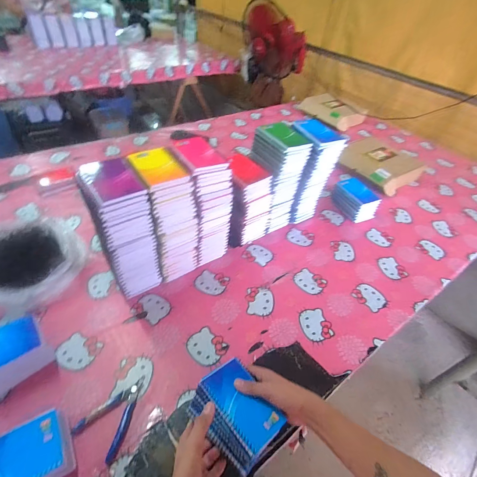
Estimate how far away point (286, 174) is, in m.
0.773
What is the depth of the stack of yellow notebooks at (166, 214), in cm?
66.9
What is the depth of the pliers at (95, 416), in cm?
50.1
